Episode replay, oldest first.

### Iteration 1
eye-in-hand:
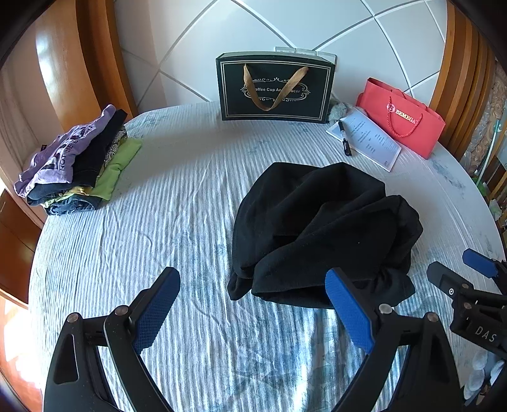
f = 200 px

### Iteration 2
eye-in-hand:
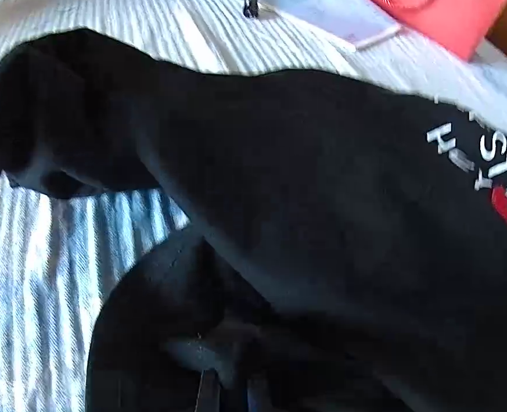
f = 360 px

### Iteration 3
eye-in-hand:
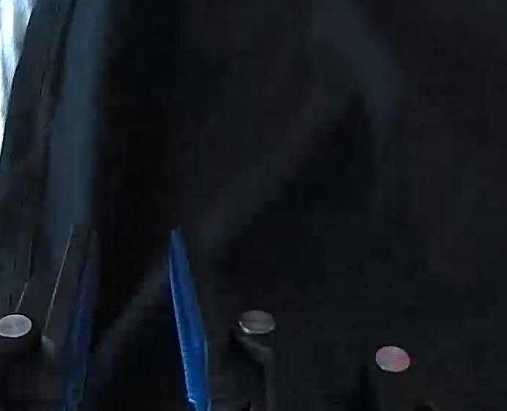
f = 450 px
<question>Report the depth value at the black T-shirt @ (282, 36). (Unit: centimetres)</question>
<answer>around 17.5 cm</answer>
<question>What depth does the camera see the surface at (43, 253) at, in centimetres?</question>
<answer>around 13.6 cm</answer>
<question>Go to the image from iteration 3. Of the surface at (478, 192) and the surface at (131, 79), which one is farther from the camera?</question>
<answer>the surface at (478, 192)</answer>
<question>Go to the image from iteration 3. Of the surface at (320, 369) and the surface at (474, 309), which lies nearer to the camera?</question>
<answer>the surface at (320, 369)</answer>
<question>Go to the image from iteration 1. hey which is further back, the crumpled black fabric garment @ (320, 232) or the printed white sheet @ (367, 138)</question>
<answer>the printed white sheet</answer>
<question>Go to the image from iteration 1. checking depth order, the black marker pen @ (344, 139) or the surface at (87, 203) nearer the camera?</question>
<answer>the surface at (87, 203)</answer>
